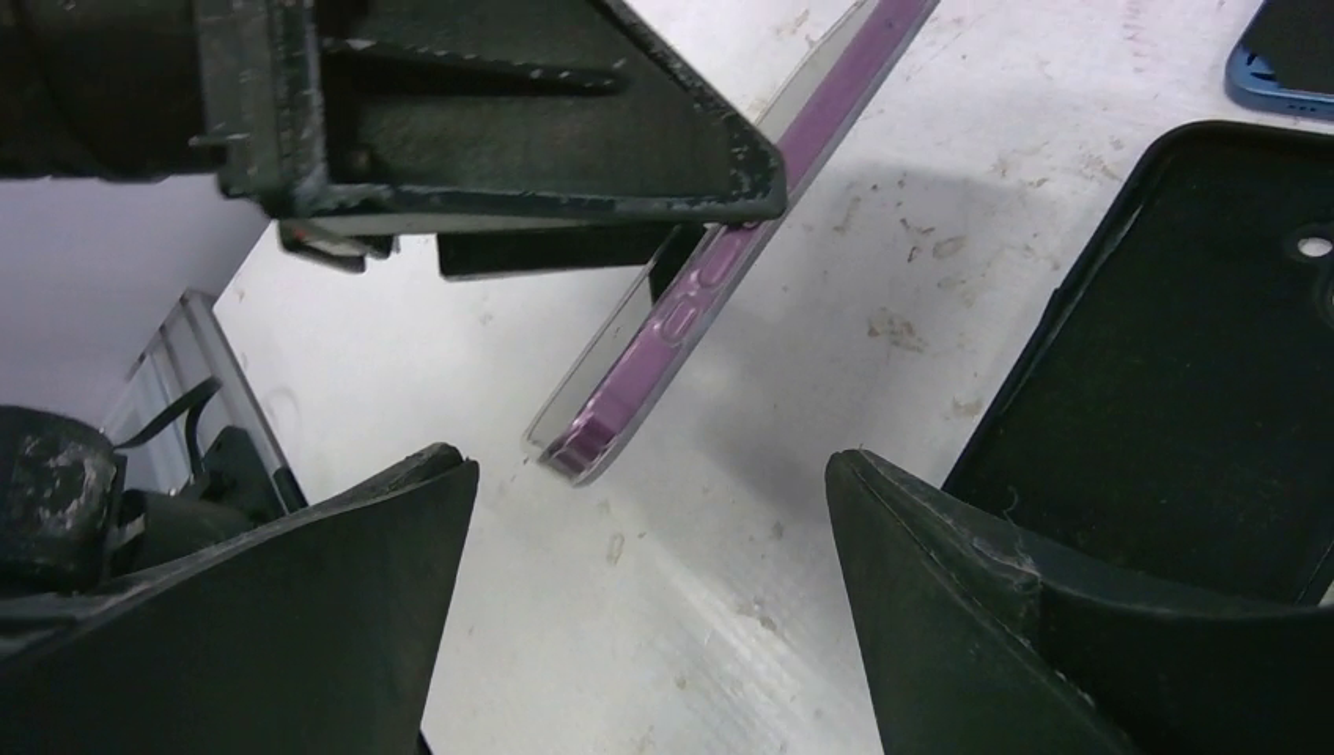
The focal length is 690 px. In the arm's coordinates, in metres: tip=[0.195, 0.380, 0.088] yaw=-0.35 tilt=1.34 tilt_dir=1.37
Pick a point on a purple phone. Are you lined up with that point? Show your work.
Purple phone: pixel (604, 400)
Going straight down, the gripper lands at: (648, 460)
Error right in the picture ≈ 0.010 m (measured parallel to the ground, though from here the point appears left of the landing spot)
Error up in the picture ≈ 0.002 m
Picture right, in the arm's axes = (cos(yaw), sin(yaw)) = (cos(-0.35), sin(-0.35)) = (0.939, -0.343)
Picture up, in the arm's axes = (-sin(yaw), cos(yaw)) = (0.343, 0.939)
Move = error right * picture right + error up * picture up = 0.010 * (0.939, -0.343) + 0.002 * (0.343, 0.939) = (0.010, -0.002) m
New position = tip + move = (0.195, 0.380) + (0.010, -0.002) = (0.205, 0.378) m
Distance to move = sqrt(0.010^2 + (-0.002)^2) = 0.010 m
Lined up (within 0.02 m)? 0.010 < 0.02, so yes
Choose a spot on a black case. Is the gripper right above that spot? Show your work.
Black case: pixel (1150, 449)
Going straight down, the gripper lands at: (648, 460)
Error right in the picture ≈ 0.097 m
Error up in the picture ≈ 0.009 m
Picture right, in the arm's axes = (cos(yaw), sin(yaw)) = (cos(-0.35), sin(-0.35)) = (0.939, -0.343)
Picture up, in the arm's axes = (-sin(yaw), cos(yaw)) = (0.343, 0.939)
Move = error right * picture right + error up * picture up = 0.097 * (0.939, -0.343) + 0.009 * (0.343, 0.939) = (0.094, -0.025) m
New position = tip + move = (0.195, 0.380) + (0.094, -0.025) = (0.289, 0.355) m
Distance to move = sqrt(0.094^2 + (-0.025)^2) = 0.097 m
Lined up (within 0.02 m)? 0.097 >= 0.02, so no
